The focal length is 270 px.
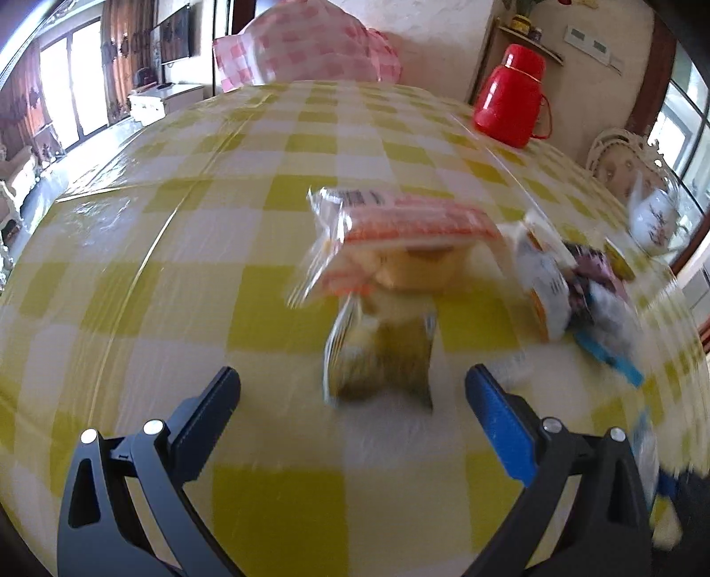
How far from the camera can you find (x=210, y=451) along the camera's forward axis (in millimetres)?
74

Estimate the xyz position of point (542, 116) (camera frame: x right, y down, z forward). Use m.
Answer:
(0.902, -0.839, 0.869)

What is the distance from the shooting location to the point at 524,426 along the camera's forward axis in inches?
2.54

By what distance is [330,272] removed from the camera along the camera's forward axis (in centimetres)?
13.1

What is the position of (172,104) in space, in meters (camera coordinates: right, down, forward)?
(-1.733, -1.794, 1.708)

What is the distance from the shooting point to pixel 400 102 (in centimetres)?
48.5

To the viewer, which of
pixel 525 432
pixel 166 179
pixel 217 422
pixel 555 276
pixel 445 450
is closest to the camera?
pixel 525 432

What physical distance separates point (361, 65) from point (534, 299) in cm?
112.5

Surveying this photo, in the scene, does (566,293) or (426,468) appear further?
(566,293)

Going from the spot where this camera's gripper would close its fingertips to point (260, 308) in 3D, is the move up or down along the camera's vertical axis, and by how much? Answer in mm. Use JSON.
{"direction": "up", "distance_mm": 26}

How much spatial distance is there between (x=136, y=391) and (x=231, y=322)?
2.59 inches

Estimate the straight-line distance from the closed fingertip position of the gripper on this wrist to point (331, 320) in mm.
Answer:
26

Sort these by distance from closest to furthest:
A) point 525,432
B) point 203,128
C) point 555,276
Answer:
point 525,432 < point 555,276 < point 203,128

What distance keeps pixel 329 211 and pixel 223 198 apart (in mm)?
112

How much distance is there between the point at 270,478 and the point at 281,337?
0.224 ft

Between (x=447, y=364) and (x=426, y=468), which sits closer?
(x=426, y=468)

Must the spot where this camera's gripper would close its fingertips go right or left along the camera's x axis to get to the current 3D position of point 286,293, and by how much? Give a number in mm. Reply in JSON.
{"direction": "left", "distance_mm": 37}

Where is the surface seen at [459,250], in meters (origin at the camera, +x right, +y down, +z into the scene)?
(0.054, -0.022, 0.131)

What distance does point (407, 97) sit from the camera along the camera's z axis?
54.2 cm

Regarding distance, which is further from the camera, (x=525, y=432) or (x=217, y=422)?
(x=217, y=422)

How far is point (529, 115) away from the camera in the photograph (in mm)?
390

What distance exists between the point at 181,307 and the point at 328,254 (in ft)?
0.29

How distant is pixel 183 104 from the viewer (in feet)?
5.87

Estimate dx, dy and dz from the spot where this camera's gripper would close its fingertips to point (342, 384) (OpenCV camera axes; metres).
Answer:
(-0.005, 0.005, -0.015)

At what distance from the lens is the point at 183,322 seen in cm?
12.6

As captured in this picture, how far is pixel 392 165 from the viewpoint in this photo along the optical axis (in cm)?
26.5

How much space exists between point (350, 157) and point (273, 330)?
0.21 m
